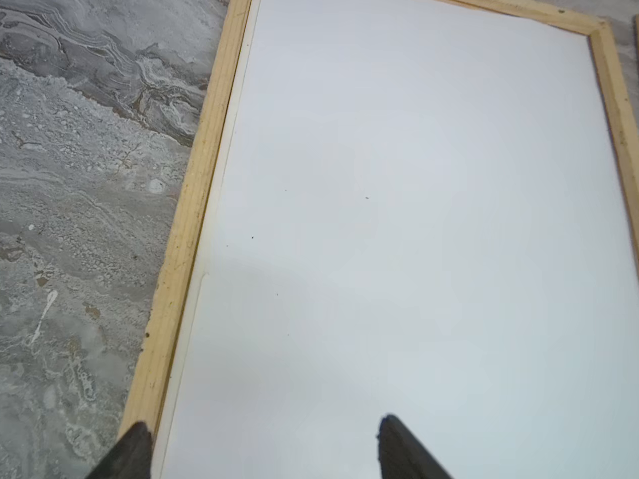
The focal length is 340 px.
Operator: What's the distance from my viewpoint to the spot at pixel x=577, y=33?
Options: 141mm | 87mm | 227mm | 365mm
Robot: 365mm
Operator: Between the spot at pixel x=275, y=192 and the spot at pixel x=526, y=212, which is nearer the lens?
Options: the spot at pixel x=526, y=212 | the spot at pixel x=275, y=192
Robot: the spot at pixel x=275, y=192
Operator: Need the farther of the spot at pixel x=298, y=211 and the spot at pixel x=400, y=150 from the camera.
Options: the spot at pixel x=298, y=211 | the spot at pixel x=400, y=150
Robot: the spot at pixel x=400, y=150
